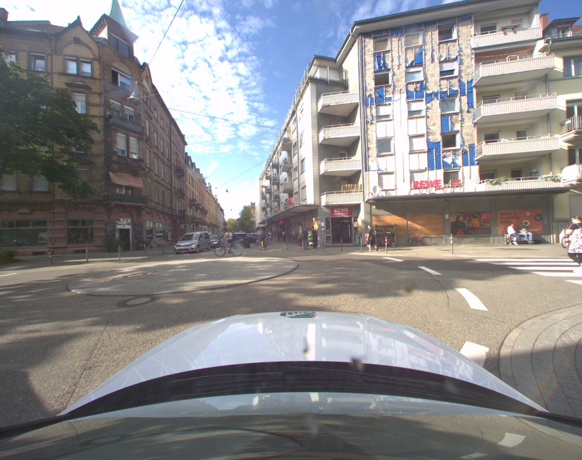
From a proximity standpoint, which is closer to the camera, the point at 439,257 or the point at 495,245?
the point at 439,257

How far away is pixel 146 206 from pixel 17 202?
28.7 feet

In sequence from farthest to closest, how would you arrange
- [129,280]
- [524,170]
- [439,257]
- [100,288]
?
[524,170] > [439,257] > [129,280] > [100,288]

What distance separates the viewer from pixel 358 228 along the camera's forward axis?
1860 centimetres

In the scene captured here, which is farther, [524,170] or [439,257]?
[524,170]

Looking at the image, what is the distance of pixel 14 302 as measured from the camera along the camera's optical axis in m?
5.08

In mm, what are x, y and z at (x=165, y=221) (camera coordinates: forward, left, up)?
(29522, 17595, 1016)

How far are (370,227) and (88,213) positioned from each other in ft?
77.8

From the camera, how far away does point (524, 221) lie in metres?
15.6

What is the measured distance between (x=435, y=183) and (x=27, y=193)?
105ft

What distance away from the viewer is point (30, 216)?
18.3 meters

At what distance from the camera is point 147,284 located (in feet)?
20.4

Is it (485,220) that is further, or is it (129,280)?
(485,220)

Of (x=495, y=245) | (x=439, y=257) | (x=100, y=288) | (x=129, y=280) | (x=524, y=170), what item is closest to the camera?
(x=100, y=288)

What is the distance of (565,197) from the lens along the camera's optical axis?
15296 millimetres

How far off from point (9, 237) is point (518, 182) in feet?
128

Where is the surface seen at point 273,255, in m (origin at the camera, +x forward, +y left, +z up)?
(13.77, 1.35, -1.65)

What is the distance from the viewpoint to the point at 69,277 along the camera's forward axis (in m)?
8.13

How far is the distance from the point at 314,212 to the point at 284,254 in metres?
7.70

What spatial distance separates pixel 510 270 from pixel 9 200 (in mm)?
32605

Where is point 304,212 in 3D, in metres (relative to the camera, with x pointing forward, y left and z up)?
(23.06, -1.04, 1.69)

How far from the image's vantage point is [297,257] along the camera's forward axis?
1198 centimetres

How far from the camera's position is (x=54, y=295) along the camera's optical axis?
5.67m
